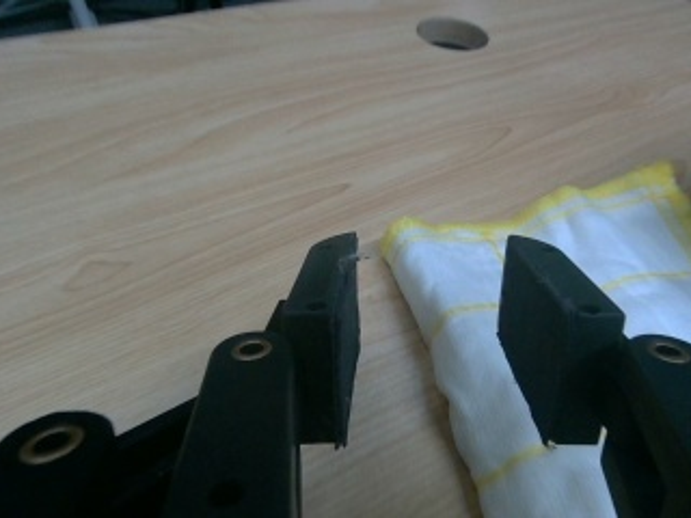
- Tell me the distance between the point at (467, 324) and the point at (147, 357). (Unit: centimeters)
- About 10.0 cm.
- Tell me the distance between the point at (106, 402) and the point at (404, 201). (Unit: centimeters)
- About 13.0 cm.
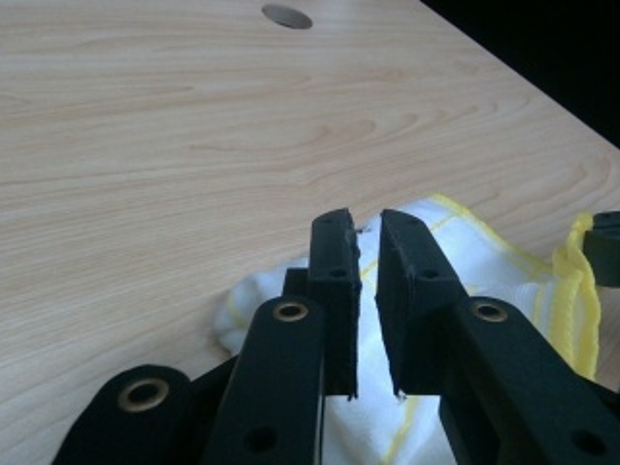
- Tell me the distance between the point at (535, 223) and the point at (208, 320). (Unit: centimeters)
- About 23.3 cm.
- Tell me the distance between the point at (442, 173) and the point at (365, 400). (Unit: centimeters)
- About 20.4 cm.
